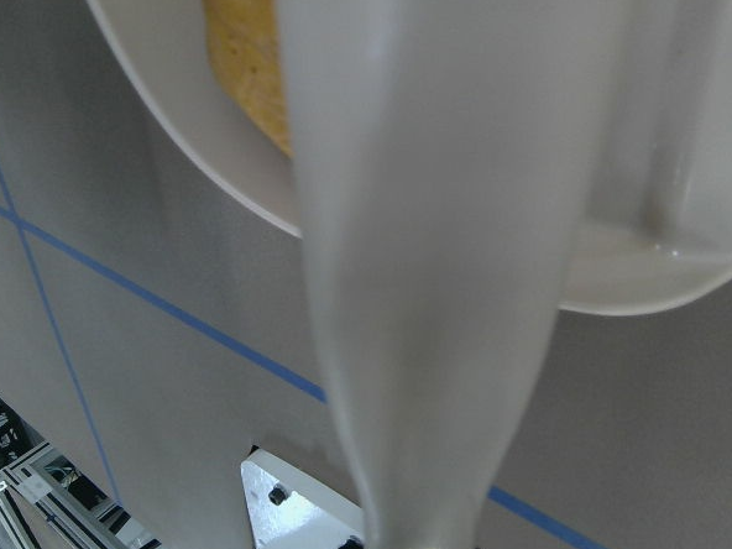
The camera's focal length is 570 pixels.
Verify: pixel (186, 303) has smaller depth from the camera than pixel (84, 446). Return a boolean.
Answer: true
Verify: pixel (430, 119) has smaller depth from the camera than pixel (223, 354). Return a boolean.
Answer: true
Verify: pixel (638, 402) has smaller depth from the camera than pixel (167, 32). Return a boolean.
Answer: false
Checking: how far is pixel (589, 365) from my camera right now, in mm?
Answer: 201 millimetres
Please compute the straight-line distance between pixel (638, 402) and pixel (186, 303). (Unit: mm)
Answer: 263 millimetres
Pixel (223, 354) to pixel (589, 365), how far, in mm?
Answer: 232 millimetres
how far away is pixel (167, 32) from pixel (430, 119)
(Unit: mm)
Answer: 86 millimetres
